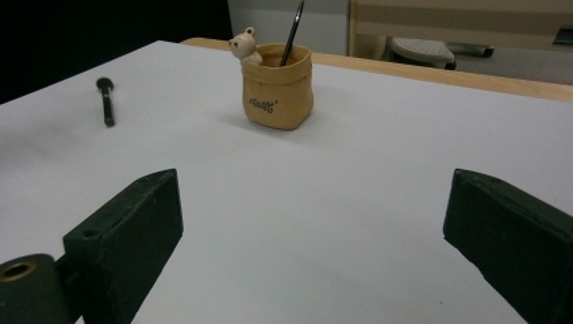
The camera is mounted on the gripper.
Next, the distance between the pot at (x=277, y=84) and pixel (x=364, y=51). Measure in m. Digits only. 1.516
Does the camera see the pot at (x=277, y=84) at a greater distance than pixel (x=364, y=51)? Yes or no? no
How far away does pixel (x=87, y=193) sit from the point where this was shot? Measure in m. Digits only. 0.288
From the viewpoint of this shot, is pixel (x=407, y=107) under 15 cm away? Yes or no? no
